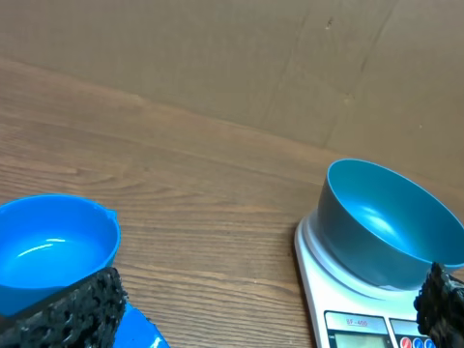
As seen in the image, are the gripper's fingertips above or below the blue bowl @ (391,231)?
Below
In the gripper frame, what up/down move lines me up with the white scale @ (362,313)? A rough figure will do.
Down by 0.18 m
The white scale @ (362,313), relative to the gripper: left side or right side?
Right
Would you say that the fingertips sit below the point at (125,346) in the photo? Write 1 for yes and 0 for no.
0
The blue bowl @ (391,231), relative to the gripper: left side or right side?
Right
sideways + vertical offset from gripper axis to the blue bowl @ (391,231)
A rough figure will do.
Right by 0.15 m; down by 0.17 m
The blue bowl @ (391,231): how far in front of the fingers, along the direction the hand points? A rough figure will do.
0.26 m
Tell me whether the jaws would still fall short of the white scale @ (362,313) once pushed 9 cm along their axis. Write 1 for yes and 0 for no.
1
